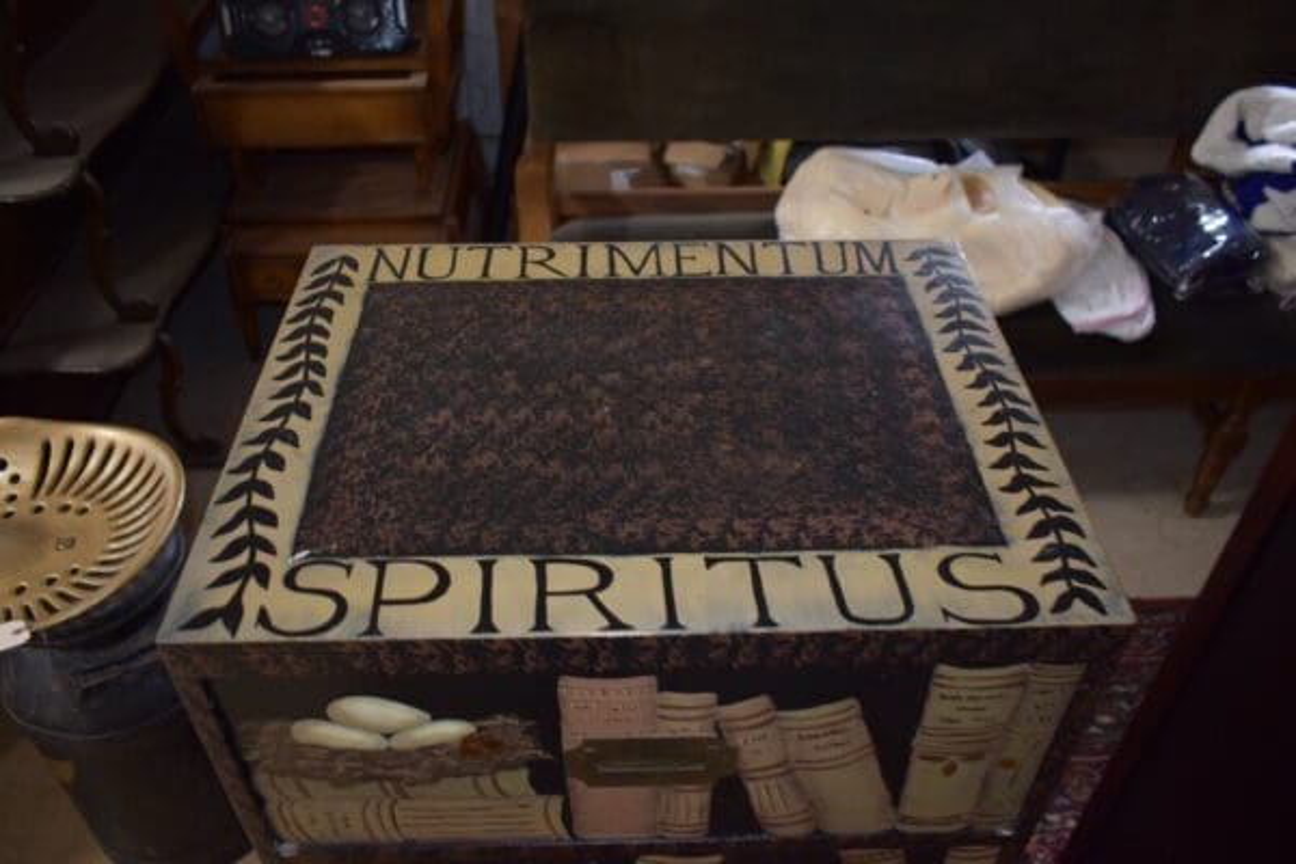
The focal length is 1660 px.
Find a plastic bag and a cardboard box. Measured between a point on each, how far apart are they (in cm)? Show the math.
Plastic bag: pixel (940, 208), depth ≈ 195.4 cm
Cardboard box: pixel (605, 167), depth ≈ 240.6 cm
Gap across the image ≈ 42.2 cm
Depth gap = 240.6 - 195.4 = 45.2 cm
Distance = sqrt(gap across the image^2 + depth gap^2) = sqrt(42.2^2 + 45.2^2) = 61.8 cm
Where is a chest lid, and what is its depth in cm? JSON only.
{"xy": [636, 450], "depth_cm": 139.4}
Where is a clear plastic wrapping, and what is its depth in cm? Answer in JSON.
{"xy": [1186, 236], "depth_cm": 197.2}
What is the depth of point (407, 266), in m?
1.58
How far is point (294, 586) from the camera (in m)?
1.29
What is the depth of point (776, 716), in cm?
133.6
